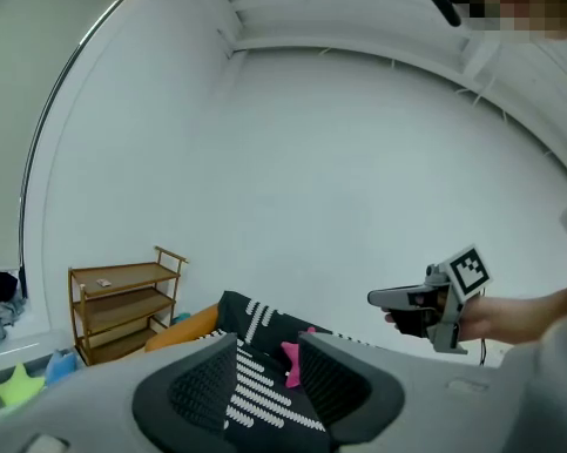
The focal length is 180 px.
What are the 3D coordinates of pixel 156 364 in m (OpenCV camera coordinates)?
(-0.056, 0.060, 0.053)

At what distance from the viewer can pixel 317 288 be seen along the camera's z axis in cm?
108.8

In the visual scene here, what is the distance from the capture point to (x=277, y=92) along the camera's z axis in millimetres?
1339

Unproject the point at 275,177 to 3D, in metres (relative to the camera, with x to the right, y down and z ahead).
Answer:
(-0.056, -0.344, 1.239)

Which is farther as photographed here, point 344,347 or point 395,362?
point 344,347

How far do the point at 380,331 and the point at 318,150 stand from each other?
1288 mm

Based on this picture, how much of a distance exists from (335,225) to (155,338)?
46.60 inches

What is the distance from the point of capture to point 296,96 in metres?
1.299

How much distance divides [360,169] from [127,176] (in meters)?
1.517

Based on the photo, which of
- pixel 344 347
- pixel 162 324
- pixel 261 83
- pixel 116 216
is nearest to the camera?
pixel 344 347

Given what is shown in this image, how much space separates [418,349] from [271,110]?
6.792ft

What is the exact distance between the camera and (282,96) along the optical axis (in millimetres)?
1324

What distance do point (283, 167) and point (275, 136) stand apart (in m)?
0.268

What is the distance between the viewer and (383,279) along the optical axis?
1.012m

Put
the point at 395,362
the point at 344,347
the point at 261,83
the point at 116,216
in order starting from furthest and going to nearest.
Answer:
the point at 261,83, the point at 116,216, the point at 344,347, the point at 395,362

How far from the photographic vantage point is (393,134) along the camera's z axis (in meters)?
1.117

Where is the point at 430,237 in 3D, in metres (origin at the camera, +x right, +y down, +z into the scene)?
(0.956, 0.048, 0.981)

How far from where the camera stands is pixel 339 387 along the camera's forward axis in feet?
0.206

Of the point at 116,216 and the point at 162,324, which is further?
the point at 162,324

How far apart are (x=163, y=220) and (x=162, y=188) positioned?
249 millimetres

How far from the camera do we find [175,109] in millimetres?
1092

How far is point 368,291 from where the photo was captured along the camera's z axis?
1.021 meters
